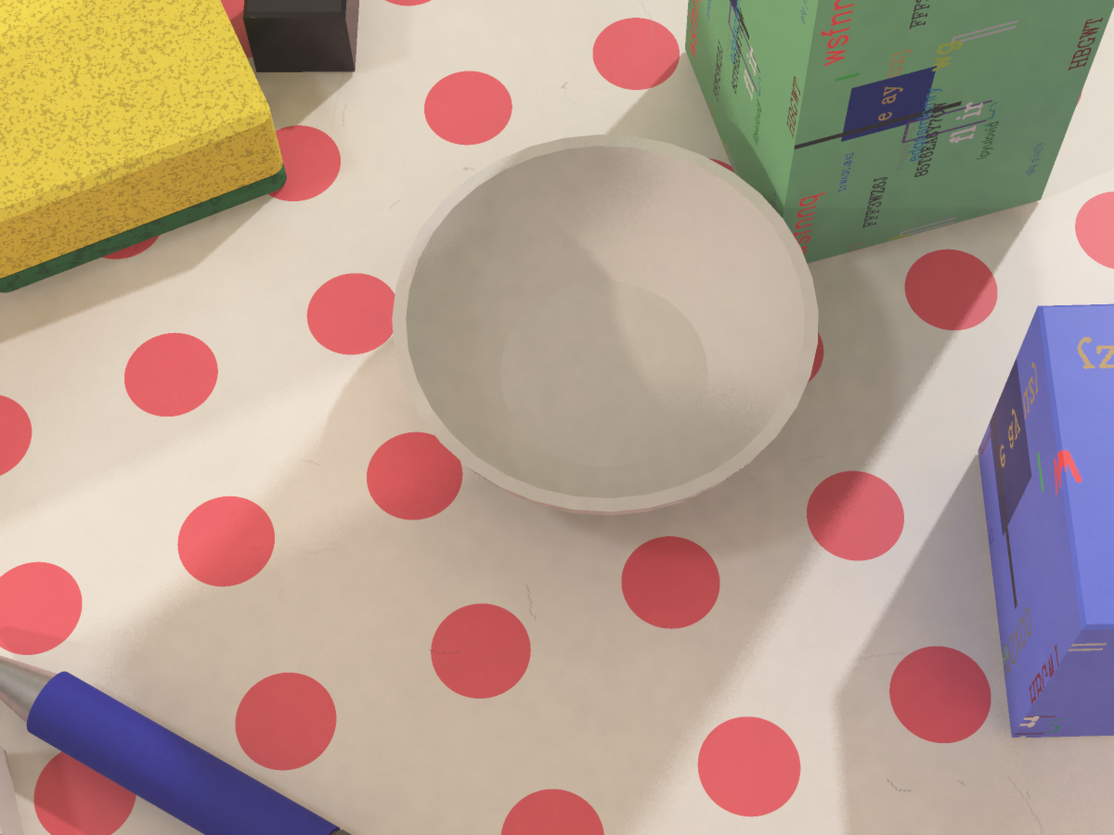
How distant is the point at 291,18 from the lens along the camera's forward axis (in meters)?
0.493

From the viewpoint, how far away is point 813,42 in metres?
0.404

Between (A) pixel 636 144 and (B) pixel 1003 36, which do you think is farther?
(A) pixel 636 144

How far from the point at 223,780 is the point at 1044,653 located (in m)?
0.168

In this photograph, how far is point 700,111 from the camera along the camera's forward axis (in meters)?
0.508

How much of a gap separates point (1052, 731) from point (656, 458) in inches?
4.08

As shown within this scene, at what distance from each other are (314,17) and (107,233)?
7.1 centimetres

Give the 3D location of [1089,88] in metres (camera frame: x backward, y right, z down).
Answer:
(-0.509, 0.131, -0.081)

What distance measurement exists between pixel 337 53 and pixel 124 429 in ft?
0.352

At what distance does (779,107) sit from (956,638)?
12.1 centimetres

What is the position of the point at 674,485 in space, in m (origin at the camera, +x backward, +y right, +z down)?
(-0.447, 0.025, 0.015)

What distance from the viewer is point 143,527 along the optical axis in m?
0.463

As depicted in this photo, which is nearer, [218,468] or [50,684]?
[50,684]

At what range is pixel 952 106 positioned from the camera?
17.43 inches

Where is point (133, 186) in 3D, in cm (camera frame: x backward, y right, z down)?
(-47.3, -9.7, -5.3)

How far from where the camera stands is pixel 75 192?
46.6 cm

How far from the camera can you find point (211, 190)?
0.488 m

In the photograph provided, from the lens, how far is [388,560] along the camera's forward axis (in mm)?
459

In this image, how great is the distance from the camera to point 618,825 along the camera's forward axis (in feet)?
1.421

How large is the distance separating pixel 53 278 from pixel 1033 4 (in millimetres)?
234

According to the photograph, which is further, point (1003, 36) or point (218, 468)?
point (218, 468)
